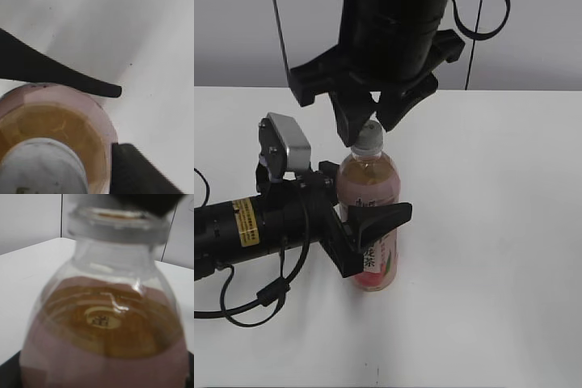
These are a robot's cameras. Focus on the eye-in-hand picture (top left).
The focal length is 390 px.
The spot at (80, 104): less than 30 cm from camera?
yes
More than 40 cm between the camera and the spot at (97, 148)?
no
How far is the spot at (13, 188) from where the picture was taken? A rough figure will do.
11 cm
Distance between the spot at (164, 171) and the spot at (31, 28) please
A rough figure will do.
16 cm
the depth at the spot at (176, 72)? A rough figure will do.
33 cm
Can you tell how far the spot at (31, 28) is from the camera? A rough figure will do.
32 cm
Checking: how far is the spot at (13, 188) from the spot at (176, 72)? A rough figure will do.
24 cm
